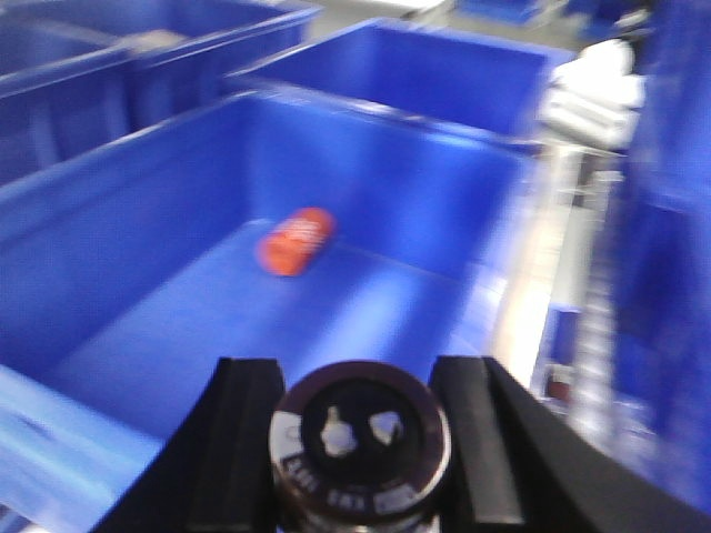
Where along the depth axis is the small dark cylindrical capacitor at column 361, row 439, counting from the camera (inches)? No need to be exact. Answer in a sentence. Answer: Looking through the camera, the small dark cylindrical capacitor at column 361, row 439 is about 3 inches away.
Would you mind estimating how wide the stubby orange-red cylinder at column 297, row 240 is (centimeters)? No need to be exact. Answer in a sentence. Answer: The real-world width of the stubby orange-red cylinder at column 297, row 240 is close to 5 centimeters.
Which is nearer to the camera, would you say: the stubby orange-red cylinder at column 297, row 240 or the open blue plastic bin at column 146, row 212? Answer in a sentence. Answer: Of the stubby orange-red cylinder at column 297, row 240 and the open blue plastic bin at column 146, row 212, the camera is closer to the open blue plastic bin.
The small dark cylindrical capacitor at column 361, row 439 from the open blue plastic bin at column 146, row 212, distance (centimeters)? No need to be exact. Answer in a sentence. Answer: Measured point to point, the small dark cylindrical capacitor at column 361, row 439 and the open blue plastic bin at column 146, row 212 are 43 centimeters apart.
